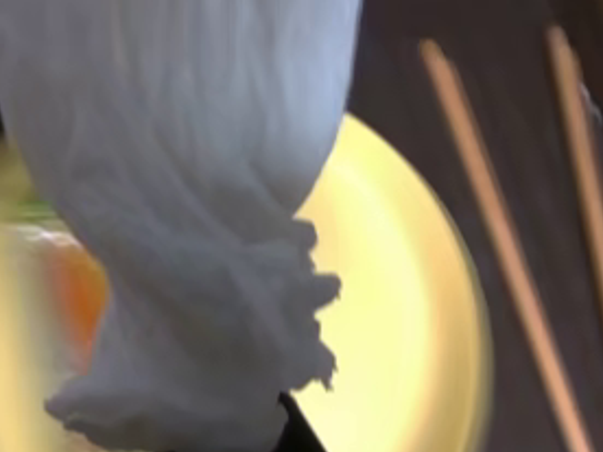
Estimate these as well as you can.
Measure the straight-line distance from the pale-yellow plate at pixel (414, 337) to the crumpled white paper wad at pixel (175, 110).
199 mm.

From where the camera sits, does the crumpled white paper wad at pixel (175, 110) lie nearer than the surface at (411, 201)? Reply YES or NO.
YES.

Need to know the nearer one: the surface at (143, 210) or the surface at (444, 241).
The surface at (143, 210).

Depth reading at the pale-yellow plate at pixel (414, 337)?
270 mm.

How much is the distance from the surface at (143, 210) to the surface at (363, 278)?
191 mm.

I'd like the distance from the camera to the surface at (569, 81).
311 mm.

Depth comparison between the surface at (300, 101) and the surface at (370, 193): which is farther?
The surface at (370, 193).

